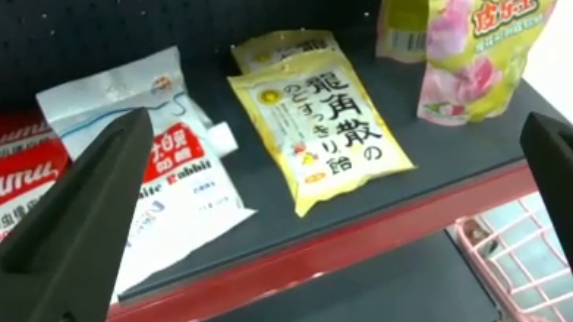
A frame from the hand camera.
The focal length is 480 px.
From the viewpoint of this photo, point (305, 306) is 802mm away.
Measured point to point, point (307, 8) and point (305, 306) are 477mm apart.
From the camera's viewpoint, the farther of point (153, 188) and point (307, 8) is point (307, 8).
Along the depth axis, point (169, 10) lies beyond point (245, 248) by 112mm.
Measured from the camera, point (365, 116) is 512mm away.
The camera's distance to point (239, 177) comes out to 482mm.
Point (245, 248) lies at a distance from point (365, 116) of about 191mm.
